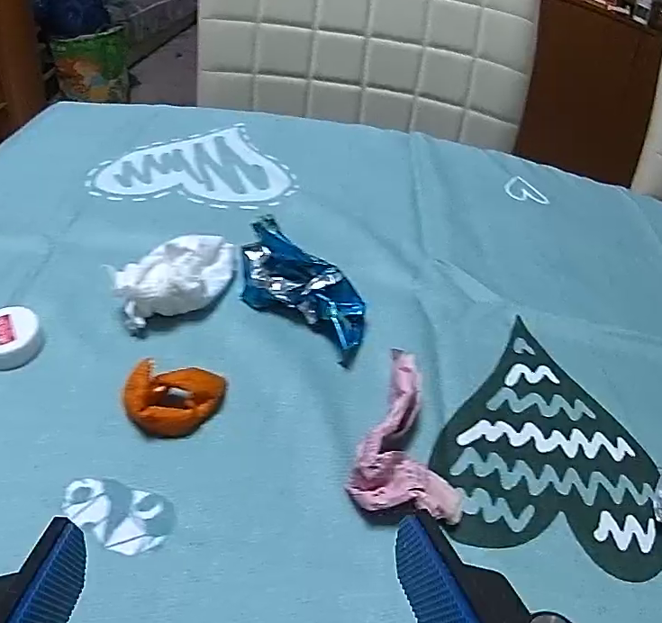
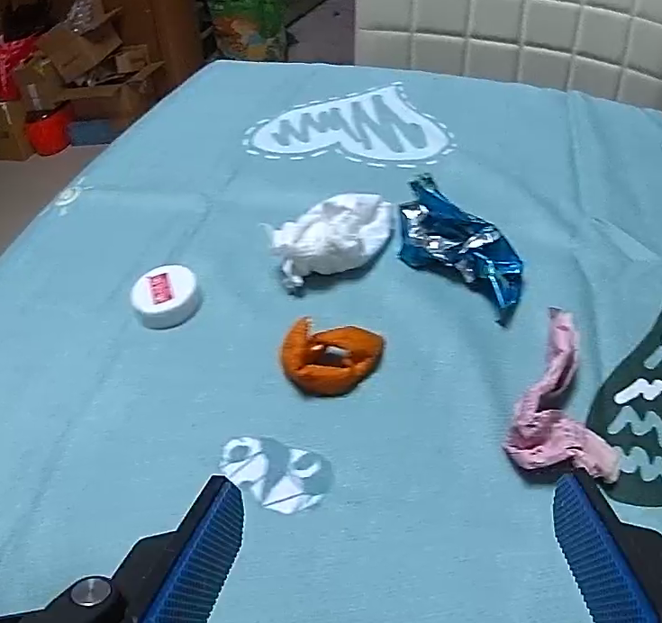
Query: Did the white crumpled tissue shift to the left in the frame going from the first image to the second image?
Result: no
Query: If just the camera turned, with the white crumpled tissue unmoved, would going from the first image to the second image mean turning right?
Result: no
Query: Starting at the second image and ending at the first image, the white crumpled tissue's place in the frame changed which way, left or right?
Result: left
